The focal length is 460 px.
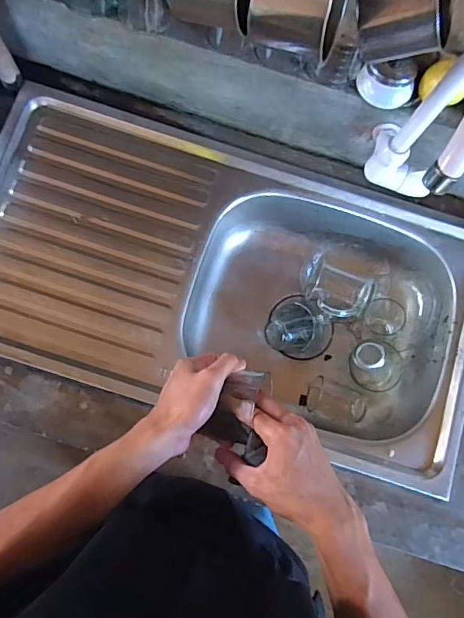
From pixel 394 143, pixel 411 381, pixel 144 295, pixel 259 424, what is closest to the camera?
pixel 259 424

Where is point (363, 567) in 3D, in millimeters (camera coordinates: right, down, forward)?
(114, 226, 397)

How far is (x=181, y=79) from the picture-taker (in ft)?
2.180

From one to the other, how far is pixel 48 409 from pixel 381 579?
0.438m

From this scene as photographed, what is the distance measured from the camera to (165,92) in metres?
0.699

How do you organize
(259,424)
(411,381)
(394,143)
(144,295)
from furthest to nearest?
1. (411,381)
2. (144,295)
3. (394,143)
4. (259,424)

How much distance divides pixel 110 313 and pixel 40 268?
0.122 m

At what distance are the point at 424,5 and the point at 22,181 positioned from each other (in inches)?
21.36

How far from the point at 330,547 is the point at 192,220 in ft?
1.522

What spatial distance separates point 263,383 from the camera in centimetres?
49.8

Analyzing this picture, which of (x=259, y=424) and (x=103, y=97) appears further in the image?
(x=103, y=97)

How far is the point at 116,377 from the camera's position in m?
0.610

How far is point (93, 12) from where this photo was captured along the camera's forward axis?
0.607 meters

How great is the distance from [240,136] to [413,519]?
60.7 cm

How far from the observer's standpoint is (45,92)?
69.4 cm

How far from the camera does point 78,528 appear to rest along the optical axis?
371mm

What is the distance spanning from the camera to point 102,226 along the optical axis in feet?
2.195

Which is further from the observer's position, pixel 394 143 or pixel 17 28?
pixel 17 28

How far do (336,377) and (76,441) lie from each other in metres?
0.430

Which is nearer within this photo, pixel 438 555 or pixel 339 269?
pixel 438 555

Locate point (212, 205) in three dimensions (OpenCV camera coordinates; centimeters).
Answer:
(-3.0, -15.0, 68.6)

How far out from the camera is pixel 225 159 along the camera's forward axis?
714 millimetres

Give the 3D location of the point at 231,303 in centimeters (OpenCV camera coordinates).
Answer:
(-0.3, -0.7, 77.7)
